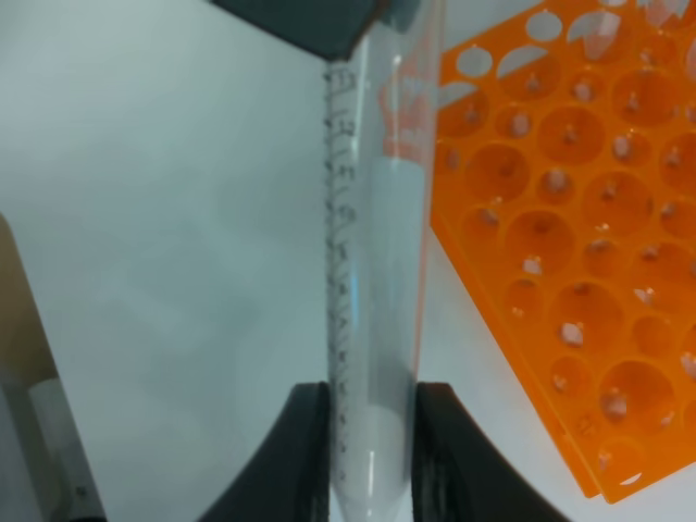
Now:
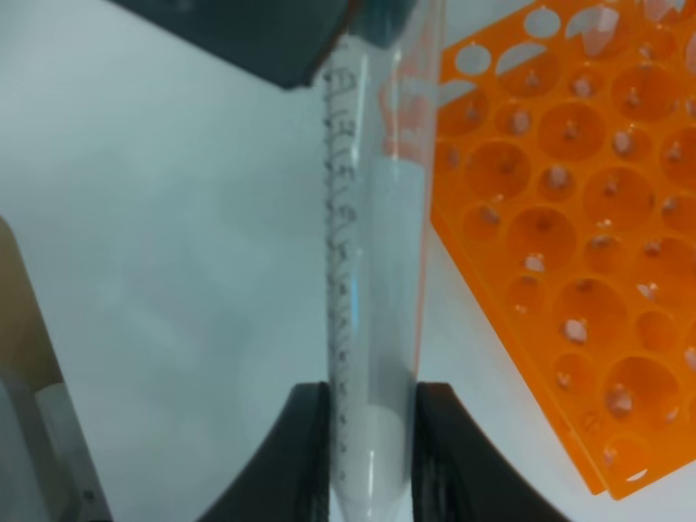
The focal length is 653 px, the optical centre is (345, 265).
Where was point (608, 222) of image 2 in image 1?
[606, 226]
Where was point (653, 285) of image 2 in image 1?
[650, 290]
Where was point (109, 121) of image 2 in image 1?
[108, 116]
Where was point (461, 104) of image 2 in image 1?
[462, 106]
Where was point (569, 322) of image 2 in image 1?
[566, 325]
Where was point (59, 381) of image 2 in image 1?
[53, 376]
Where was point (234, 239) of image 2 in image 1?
[232, 237]
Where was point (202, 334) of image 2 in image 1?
[198, 332]
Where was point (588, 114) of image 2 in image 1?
[588, 118]
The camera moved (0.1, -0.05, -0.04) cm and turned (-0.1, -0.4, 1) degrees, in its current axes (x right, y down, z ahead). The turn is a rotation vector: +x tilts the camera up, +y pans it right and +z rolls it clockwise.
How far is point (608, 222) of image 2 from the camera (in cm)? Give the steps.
In image 1: (606, 226)
Lens distortion: small
Without the rotation = (606, 226) rotated by (0.1, 0.4, -1) degrees = (611, 220)
Shift in x = 611 - 608 = 3 px, too small to triangulate
Estimated depth ≈ 29.0 cm
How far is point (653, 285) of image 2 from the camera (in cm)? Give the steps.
In image 1: (650, 290)
Lens distortion: small
Without the rotation = (650, 290) rotated by (0.1, 0.4, -1) degrees = (656, 284)
Shift in x = 656 - 653 = 3 px, too small to triangulate
Estimated depth ≈ 28.0 cm
